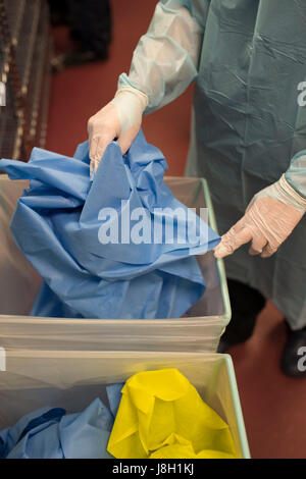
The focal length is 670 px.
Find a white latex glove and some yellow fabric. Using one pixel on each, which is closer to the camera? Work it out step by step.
White latex glove: pixel (116, 122), depth ≈ 125.8 cm
Yellow fabric: pixel (166, 421), depth ≈ 109.9 cm
Compare the depths: 109.9 < 125.8
Closer: yellow fabric
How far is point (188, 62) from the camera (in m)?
1.35
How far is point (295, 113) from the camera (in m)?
1.27
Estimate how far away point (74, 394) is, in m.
1.21
